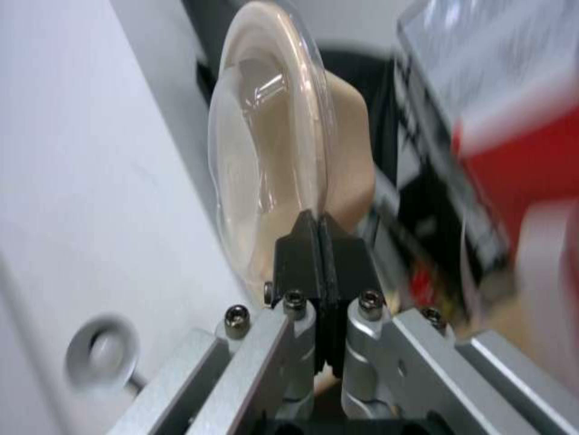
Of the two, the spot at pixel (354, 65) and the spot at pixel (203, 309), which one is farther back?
The spot at pixel (354, 65).
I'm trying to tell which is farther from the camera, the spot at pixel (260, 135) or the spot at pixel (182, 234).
The spot at pixel (182, 234).
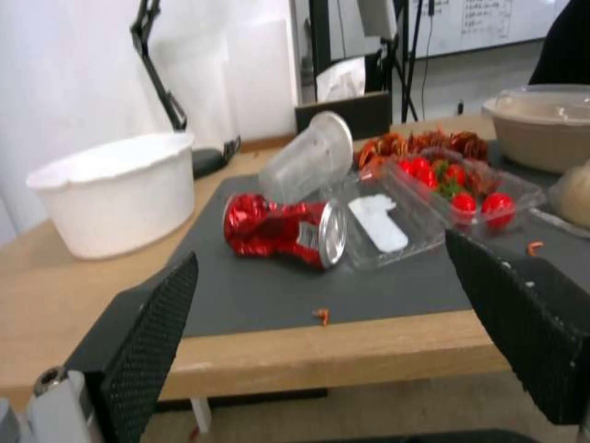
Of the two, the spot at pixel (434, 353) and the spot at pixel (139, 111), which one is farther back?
The spot at pixel (139, 111).
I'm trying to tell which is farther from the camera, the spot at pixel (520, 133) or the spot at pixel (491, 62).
The spot at pixel (491, 62).
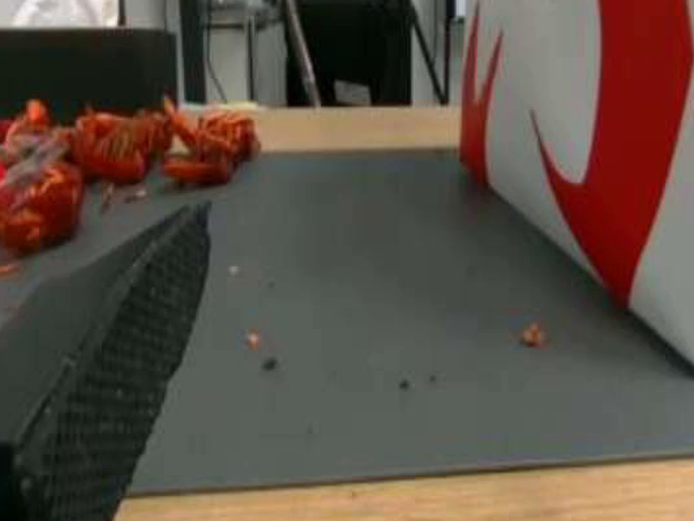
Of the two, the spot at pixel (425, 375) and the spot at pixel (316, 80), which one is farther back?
The spot at pixel (316, 80).
